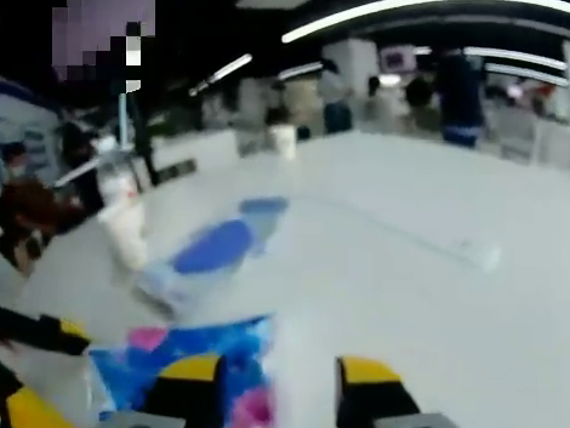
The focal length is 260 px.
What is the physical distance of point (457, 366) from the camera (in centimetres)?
12.2

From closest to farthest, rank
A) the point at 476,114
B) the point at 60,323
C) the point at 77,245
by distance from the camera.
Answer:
1. the point at 60,323
2. the point at 77,245
3. the point at 476,114

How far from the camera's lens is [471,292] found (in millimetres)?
178

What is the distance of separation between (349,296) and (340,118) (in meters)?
3.406

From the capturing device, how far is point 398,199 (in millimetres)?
370

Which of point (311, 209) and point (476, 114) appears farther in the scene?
point (476, 114)

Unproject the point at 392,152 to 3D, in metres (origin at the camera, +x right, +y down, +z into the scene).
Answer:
(0.291, -0.174, 0.648)

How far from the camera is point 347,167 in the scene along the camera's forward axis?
1.816ft

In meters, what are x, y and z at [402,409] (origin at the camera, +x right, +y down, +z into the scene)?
(0.034, 0.053, 0.051)

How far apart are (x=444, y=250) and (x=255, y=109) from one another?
4.918 meters

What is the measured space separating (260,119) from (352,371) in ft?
16.659

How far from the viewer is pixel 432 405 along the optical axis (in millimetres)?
103

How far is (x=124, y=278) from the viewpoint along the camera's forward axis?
0.281m

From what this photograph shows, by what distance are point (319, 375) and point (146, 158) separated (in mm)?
899

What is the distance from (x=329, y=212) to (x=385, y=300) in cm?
18.1

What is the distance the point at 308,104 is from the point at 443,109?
11.007ft

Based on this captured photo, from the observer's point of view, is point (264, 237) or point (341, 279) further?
point (264, 237)

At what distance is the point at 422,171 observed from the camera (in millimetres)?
477

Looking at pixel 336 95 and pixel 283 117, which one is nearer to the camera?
pixel 336 95

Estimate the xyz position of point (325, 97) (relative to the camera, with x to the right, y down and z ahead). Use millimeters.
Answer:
(558, -1604, 3254)

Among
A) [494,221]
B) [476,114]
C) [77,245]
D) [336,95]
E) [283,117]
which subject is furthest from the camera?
[283,117]

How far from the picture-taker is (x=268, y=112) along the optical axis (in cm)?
474.9

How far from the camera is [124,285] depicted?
26.7 centimetres
